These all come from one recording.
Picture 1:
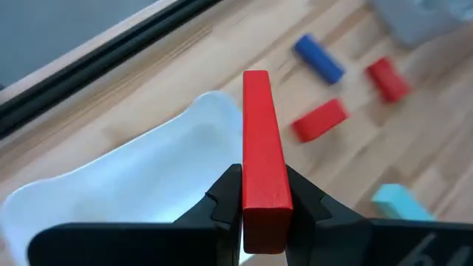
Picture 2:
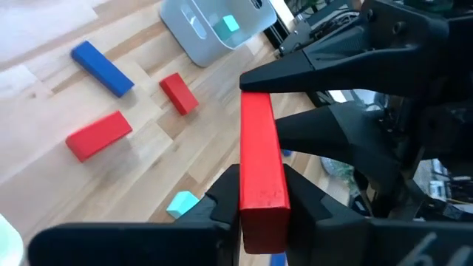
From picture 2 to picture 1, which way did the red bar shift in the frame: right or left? right
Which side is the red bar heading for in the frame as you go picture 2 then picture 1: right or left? right
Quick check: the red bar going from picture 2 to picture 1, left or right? right
